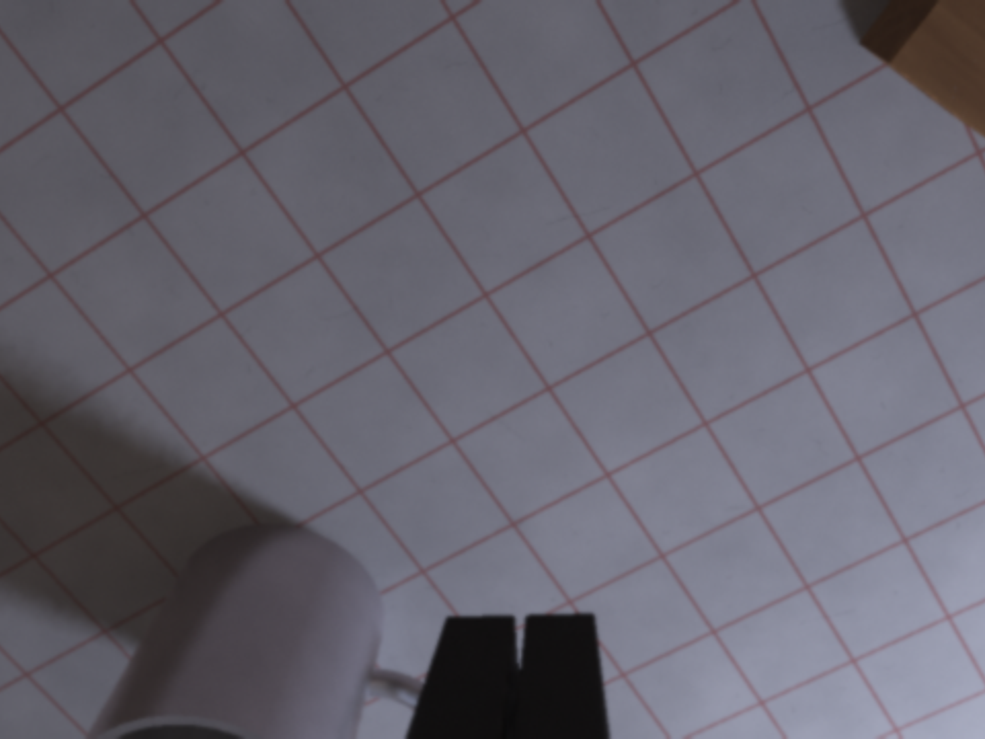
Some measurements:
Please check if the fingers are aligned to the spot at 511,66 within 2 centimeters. No.
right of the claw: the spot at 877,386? Yes.
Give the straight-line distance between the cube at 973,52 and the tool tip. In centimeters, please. 23.8 centimeters.
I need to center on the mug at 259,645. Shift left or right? Left.
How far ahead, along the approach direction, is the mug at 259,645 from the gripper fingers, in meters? 0.185 meters.
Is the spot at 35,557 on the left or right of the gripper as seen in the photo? Left.
